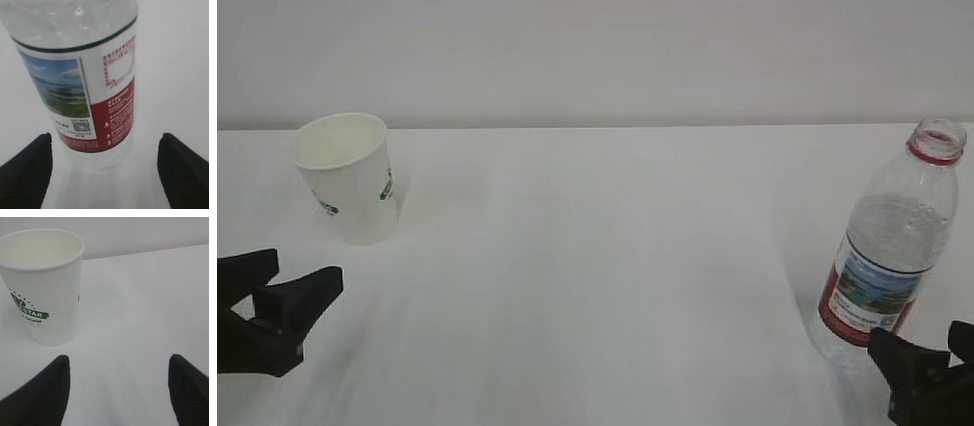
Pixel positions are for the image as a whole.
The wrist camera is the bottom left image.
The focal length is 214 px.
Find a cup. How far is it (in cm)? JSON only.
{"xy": [42, 286], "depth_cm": 19.3}
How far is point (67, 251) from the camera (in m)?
0.24
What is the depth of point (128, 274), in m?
0.40
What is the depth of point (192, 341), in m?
0.28
